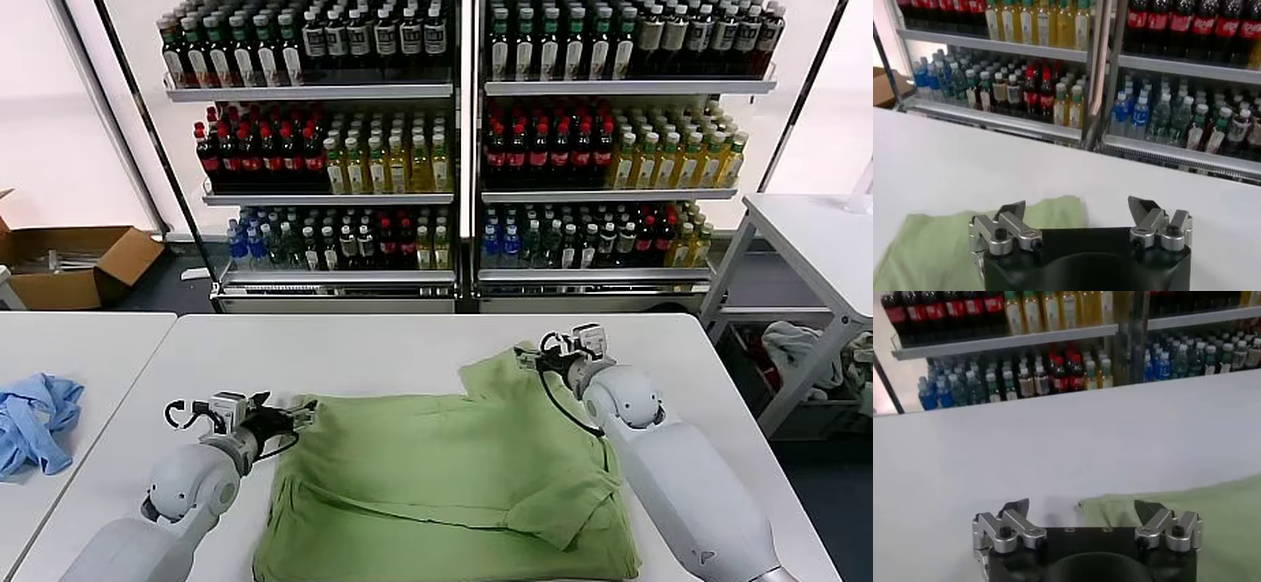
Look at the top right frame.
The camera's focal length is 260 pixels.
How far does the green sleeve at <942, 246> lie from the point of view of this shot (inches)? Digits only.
8.9
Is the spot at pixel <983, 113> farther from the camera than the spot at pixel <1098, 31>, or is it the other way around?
spot at pixel <983, 113>
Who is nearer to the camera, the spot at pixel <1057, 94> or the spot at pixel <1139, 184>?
spot at pixel <1139, 184>
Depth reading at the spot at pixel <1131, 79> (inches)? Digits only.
45.6
